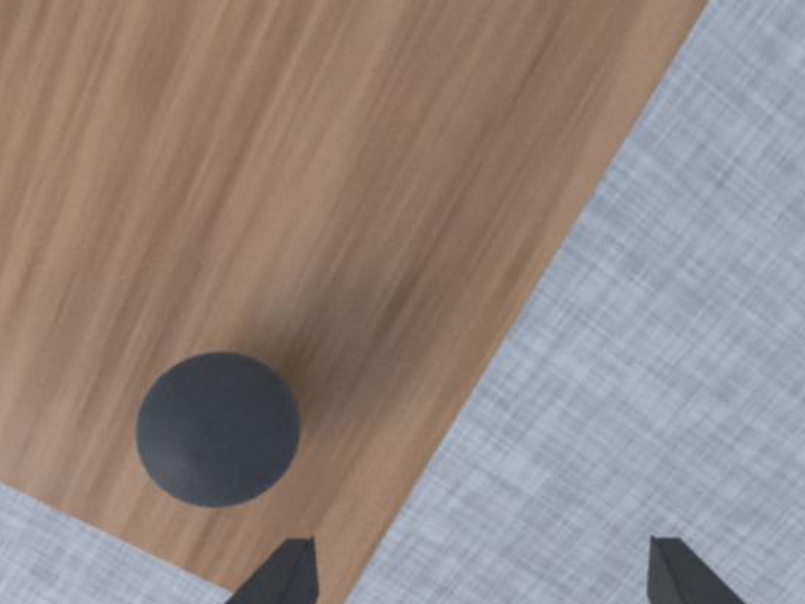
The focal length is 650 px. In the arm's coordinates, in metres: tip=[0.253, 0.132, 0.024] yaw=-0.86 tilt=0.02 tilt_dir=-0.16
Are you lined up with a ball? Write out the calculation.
Ball: at (217, 430)
Spot straight below the gripper: (476, 432)
Gap right in the image ≈ -0.064 m
Gap up in the image ≈ 0.018 m
Image right, in the arm's axes = (cos(yaw), sin(yaw)) = (cos(-0.86), sin(-0.86)) = (0.652, -0.758)
Image up, in the arm's axes = (-sin(yaw), cos(yaw)) = (0.758, 0.652)
Move = gap right · image right + gap up · image up = -0.064 · (0.652, -0.758) + 0.018 · (0.758, 0.652) = (-0.028, 0.060) m
Target = tip + move = (0.253, 0.132) + (-0.028, 0.060) = (0.225, 0.192) m
Length of the move = √((-0.028)² + 0.060²) = 0.066 m
Lined up (within 0.02 m)? 0.066 ≥ 0.02, so no
